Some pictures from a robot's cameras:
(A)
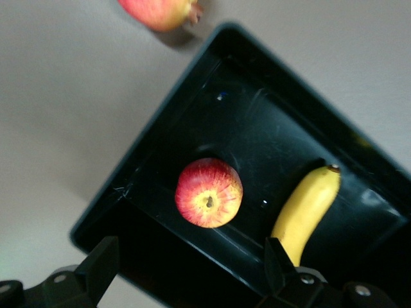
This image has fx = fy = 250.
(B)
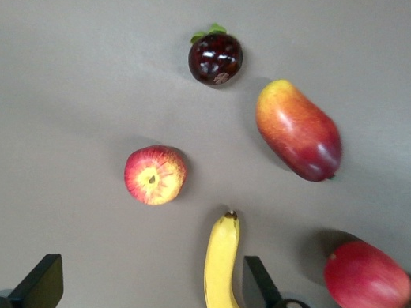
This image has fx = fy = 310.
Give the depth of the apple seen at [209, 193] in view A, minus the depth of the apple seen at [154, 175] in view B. -4.2 in
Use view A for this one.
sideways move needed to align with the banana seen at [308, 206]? Right 4.8 in
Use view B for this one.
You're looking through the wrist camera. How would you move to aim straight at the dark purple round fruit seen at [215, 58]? Right 2.3 in / up 6.0 in
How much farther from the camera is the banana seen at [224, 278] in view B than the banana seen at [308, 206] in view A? 4.3 in
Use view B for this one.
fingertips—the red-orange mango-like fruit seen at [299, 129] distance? 8.9 in
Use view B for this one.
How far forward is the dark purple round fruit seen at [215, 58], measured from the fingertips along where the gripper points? 7.1 in
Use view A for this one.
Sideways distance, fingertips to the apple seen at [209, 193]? Right 0.5 in
